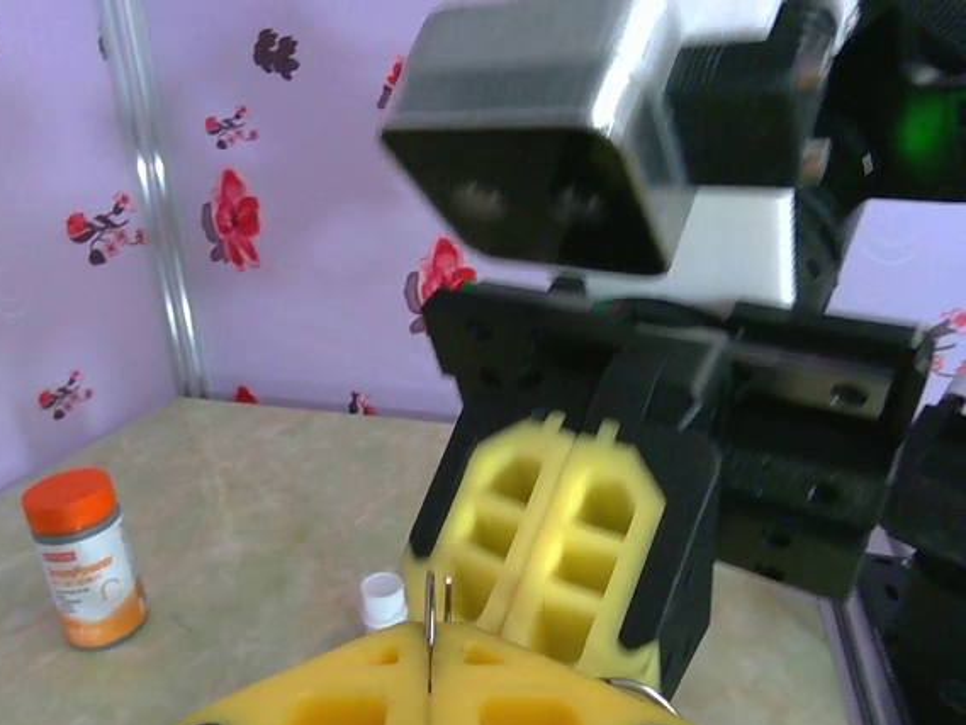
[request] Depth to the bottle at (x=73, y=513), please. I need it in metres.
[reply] Approx. 0.396 m
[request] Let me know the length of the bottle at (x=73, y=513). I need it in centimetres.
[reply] Approx. 11.7 cm
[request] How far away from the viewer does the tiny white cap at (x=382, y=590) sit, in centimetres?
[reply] Approx. 39.5 cm
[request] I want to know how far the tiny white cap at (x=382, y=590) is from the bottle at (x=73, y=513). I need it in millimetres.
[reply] Approx. 190 mm
